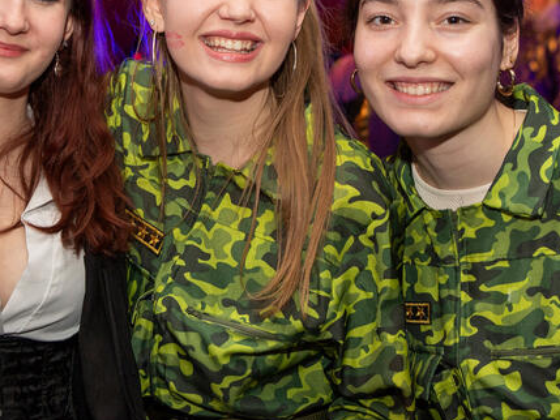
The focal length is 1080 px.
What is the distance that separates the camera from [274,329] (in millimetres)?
1590

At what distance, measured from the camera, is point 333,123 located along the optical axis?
69.3 inches

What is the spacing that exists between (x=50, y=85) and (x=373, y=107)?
520 mm

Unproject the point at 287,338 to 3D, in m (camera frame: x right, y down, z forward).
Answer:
(0.01, 0.19, 1.60)

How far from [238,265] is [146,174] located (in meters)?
0.24

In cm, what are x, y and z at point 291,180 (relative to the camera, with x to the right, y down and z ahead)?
(2, -5, 168)

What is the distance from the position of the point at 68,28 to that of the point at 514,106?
74 cm

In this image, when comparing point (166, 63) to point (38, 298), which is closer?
point (38, 298)

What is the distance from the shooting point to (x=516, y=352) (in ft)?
5.37

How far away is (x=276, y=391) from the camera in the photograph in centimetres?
165

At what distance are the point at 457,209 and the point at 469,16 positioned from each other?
297 mm

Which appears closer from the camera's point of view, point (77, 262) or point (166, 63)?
point (77, 262)

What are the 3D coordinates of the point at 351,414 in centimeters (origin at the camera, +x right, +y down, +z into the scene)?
(11, 30, 164)

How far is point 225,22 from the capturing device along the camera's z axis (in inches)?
64.9

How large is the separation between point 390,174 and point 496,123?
7.9 inches

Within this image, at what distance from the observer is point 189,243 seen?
1.69 metres

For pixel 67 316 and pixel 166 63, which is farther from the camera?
pixel 166 63

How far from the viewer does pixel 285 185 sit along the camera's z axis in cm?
168

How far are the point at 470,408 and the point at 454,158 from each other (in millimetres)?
382

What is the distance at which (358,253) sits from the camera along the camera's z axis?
1.63 meters

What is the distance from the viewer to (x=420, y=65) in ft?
5.32
